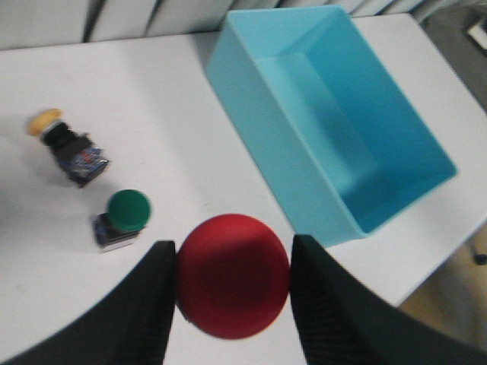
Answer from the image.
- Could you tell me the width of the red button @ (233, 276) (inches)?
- Approx. 1.4 in
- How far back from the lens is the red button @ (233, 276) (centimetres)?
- Approx. 11.3 cm
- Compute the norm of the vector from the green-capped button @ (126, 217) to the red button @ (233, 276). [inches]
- Approx. 9.0 in
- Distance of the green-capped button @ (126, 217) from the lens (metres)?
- Approx. 0.320 m
